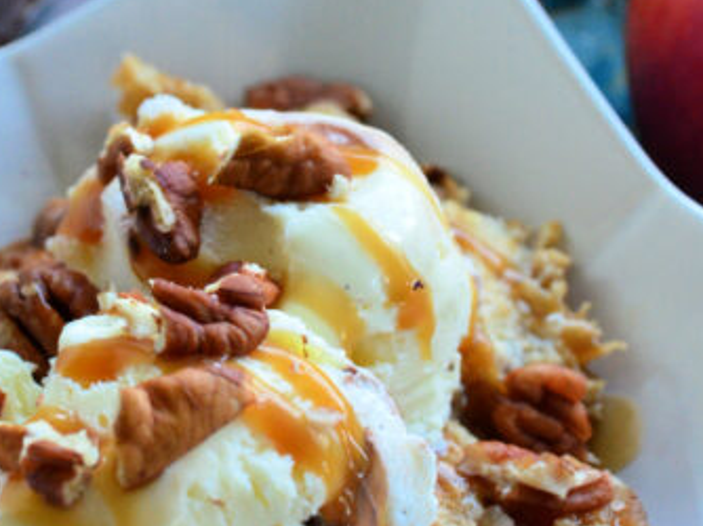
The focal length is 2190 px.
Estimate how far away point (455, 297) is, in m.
0.318
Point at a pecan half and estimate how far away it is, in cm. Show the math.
Position in the image: (535, 478)
Endpoints: (459, 463), (613, 495)
Size in pixels = sqrt((613 - 459)**2 + (495 - 463)**2) = 157 px
True size ~ 2.2 cm
Distance from the camera = focal length * true size / size in pixels = 2190 * 2.2 / 157 = 30.7 cm
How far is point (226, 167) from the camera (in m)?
0.312
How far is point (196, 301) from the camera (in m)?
0.282
